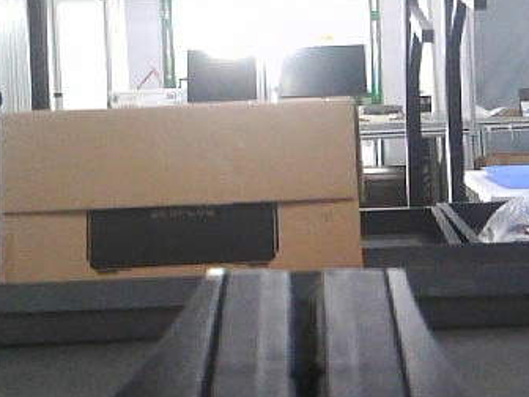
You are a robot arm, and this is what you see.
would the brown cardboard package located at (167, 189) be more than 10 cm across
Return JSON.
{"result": true}
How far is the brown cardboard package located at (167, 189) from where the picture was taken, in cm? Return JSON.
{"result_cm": 102.0}
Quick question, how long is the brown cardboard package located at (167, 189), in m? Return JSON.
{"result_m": 0.470}
